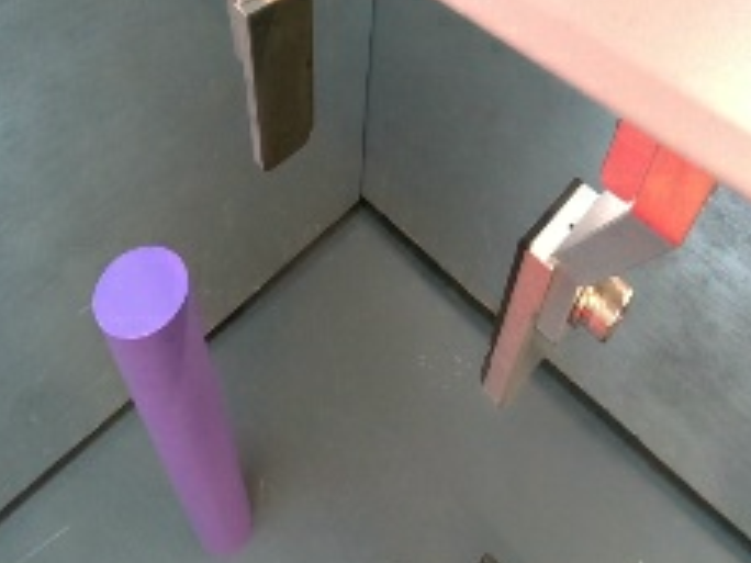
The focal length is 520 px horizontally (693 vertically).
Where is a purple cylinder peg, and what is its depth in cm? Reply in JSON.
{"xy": [143, 304], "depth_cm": 17.6}
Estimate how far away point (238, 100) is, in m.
0.354
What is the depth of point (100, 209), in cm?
31.3
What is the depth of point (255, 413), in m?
0.331
